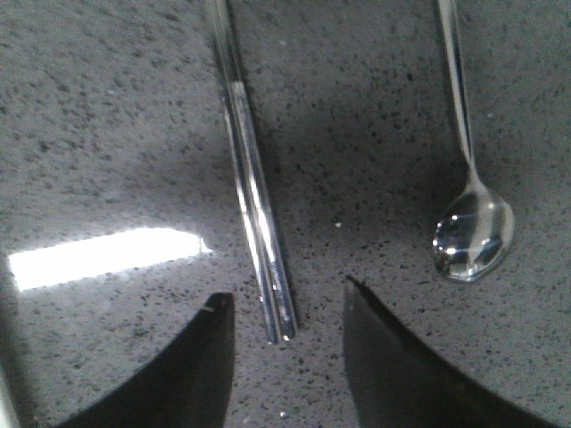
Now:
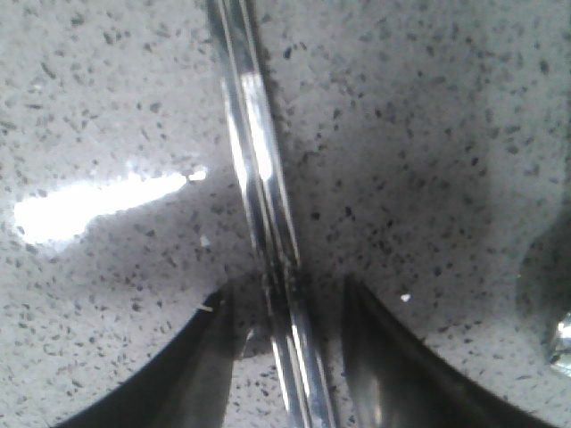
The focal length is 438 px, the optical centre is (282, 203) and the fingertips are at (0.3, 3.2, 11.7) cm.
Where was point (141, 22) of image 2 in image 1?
[173, 55]
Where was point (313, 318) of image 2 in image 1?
[278, 241]
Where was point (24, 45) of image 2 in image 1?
[104, 68]
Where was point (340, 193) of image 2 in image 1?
[292, 155]
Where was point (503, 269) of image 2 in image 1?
[400, 204]
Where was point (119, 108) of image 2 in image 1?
[158, 104]
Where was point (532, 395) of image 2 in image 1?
[431, 296]
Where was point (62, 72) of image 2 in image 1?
[125, 83]
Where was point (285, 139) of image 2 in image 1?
[258, 122]
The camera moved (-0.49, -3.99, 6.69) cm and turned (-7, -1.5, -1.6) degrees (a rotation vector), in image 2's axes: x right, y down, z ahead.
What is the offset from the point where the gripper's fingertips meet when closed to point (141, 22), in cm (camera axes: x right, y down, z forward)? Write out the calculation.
In image 1: (173, 55)
Lens distortion: small
Corrected for the turn = (173, 55) rotated by (7, 1.5, 1.6) degrees = (185, -9)
Shift in x = 185 − 141 = 44 px
Pixels from centre = 185 − 282 = -97 px
Depth = (focal length × move right − pixels from centre × move ahead) / shift = (438 × (-0.49) − (-97) × 6.69) / 44 = (-214.62 − (-648.93)) / 44 = 434.31 / 44 = 9.9 cm
Right of the camera = (x − centre x) × depth / focal length = (141 − 282) × 9.9 / 438 = -3.2 cm
Down from the camera = (y − centre y) × depth / focal length = (22 − 203) × 9.9 / 438 = -4.1 cm
From the fingertips = (right, down, depth) − fingertips = (-3.2, -4.1, 9.9) − (0.3, 3.2, 11.7) = (-3.5, -7.3, -1.8) cm
Would the fingertips close on that exact spot? no
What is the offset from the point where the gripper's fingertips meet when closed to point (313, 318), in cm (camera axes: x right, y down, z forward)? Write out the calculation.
In image 1: (278, 241)
Lens distortion: small
Corrected for the turn = (278, 241) rotated by (7, 1.5, 1.6) degrees = (289, 187)
Shift in y = 187 − 318 = -131 px
Pixels from centre = 187 − 203 = -16 px
Depth = (focal length × move down − pixels from centre × move ahead) / shift = (438 × (-3.99) − (-16) × 6.69) / (-131) = (-1747.62 − (-107.04)) / (-131) = -1640.58 / (-131) = 12.5 cm
Right of the camera = (x − centre x) × depth / focal length = (313 − 282) × 12.5 / 438 = 0.9 cm
Down from the camera = (y − centre y) × depth / focal length = (318 − 203) × 12.5 / 438 = 3.3 cm
From the fingertips = (right, down, depth) − fingertips = (0.9, 3.3, 12.5) − (0.3, 3.2, 11.7) = (0.6, 0.1, 0.8) cm
Would the fingertips close on that exact spot? maybe
